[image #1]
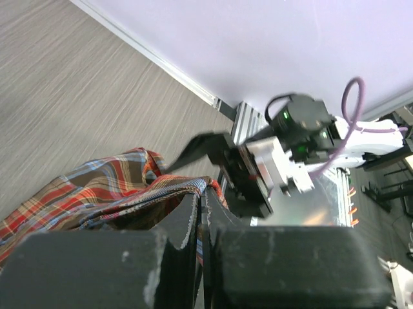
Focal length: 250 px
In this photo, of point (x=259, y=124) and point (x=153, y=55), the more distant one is point (x=259, y=124).
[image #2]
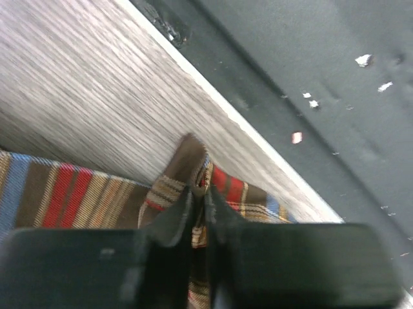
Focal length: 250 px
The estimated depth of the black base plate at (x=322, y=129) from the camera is 13.1 centimetres.
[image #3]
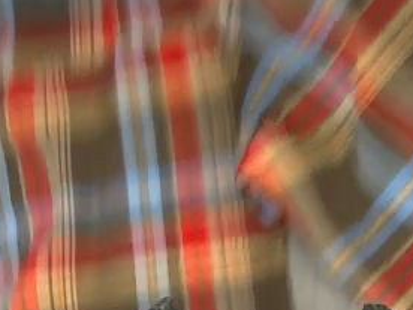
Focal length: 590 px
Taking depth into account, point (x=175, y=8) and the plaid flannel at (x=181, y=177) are 10.8 centimetres apart.
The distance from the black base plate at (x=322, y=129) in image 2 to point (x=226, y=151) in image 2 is 5.1 centimetres.
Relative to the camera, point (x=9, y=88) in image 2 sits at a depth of 12.7 centimetres.
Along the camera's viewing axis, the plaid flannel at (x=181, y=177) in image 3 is 36.3 centimetres out.
